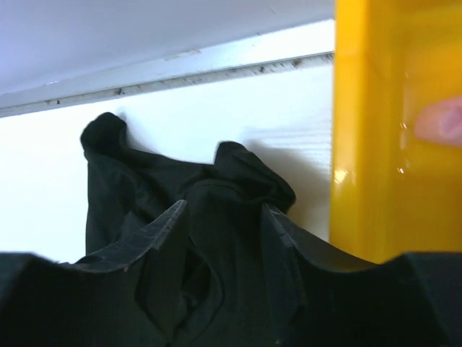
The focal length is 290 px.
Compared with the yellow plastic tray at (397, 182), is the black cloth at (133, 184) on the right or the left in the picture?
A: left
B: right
A
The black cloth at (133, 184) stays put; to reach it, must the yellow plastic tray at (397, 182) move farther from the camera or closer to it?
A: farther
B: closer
A
